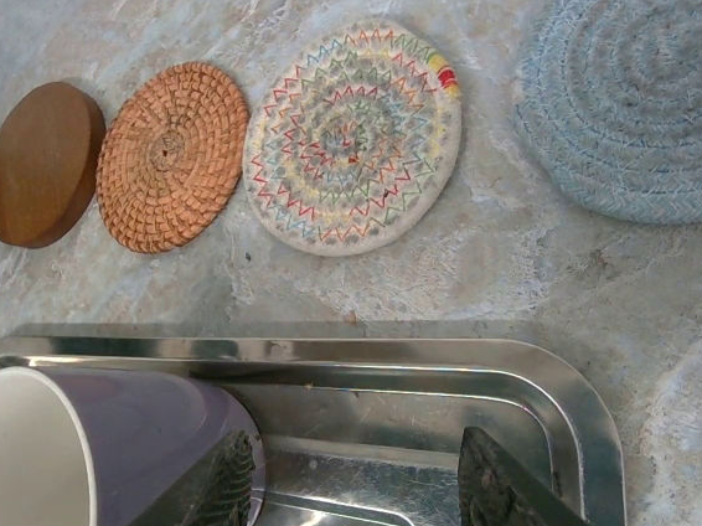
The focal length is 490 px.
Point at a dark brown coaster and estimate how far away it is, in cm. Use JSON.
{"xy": [44, 159], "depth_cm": 30.1}
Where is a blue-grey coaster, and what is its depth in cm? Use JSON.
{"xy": [625, 96], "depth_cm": 16.4}
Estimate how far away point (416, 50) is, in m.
0.199
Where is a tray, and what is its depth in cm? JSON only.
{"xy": [362, 418], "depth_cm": 19.0}
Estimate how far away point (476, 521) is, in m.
0.082
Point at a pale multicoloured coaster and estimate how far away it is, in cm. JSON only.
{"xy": [355, 133], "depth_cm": 20.8}
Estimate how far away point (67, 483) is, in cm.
19.5
